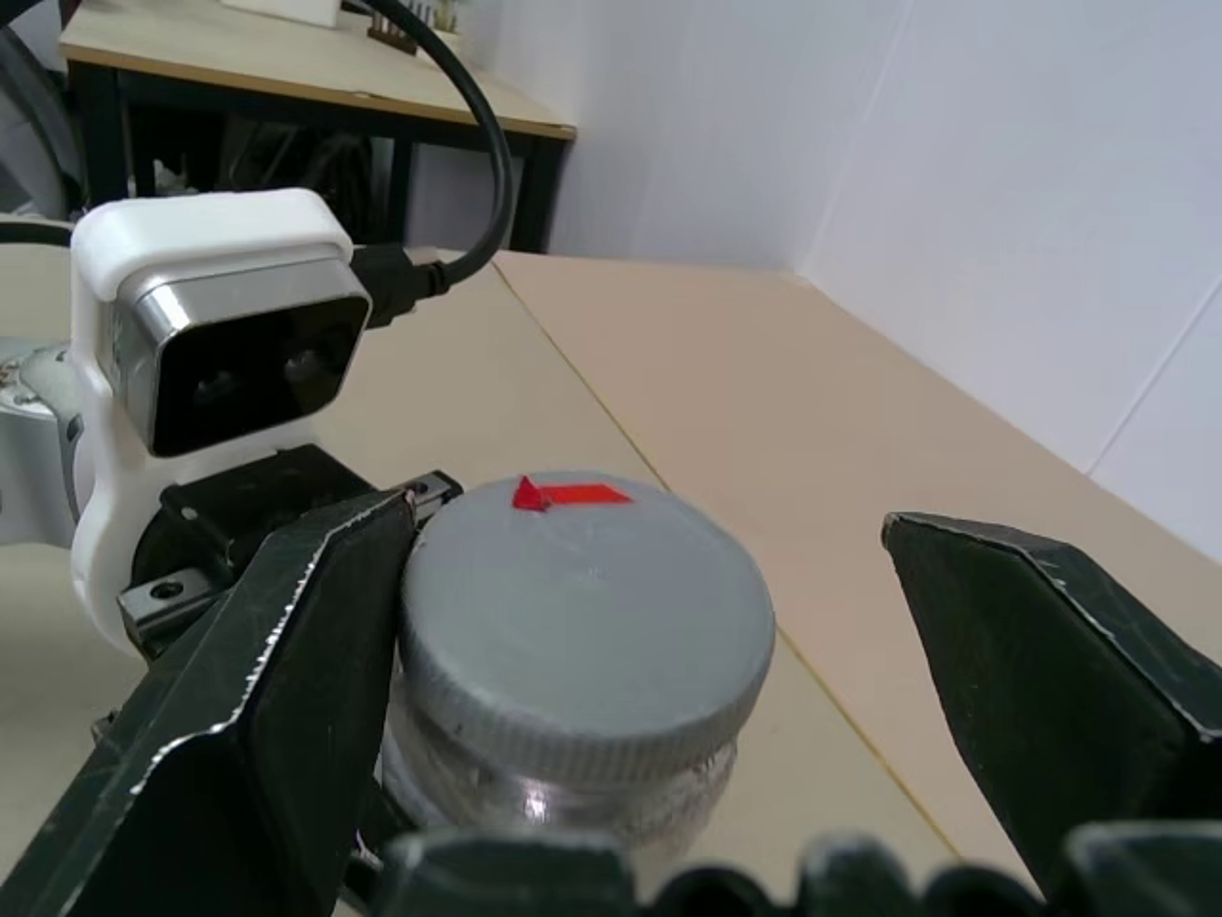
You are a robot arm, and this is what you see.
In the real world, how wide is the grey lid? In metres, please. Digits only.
0.044
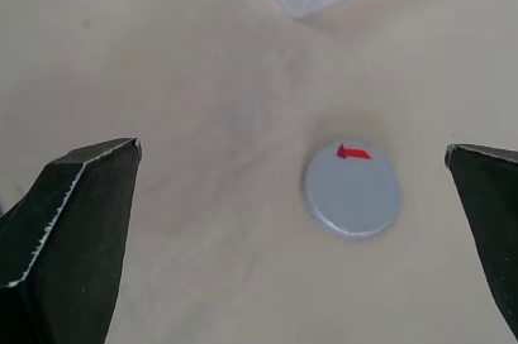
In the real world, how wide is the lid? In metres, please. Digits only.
0.050
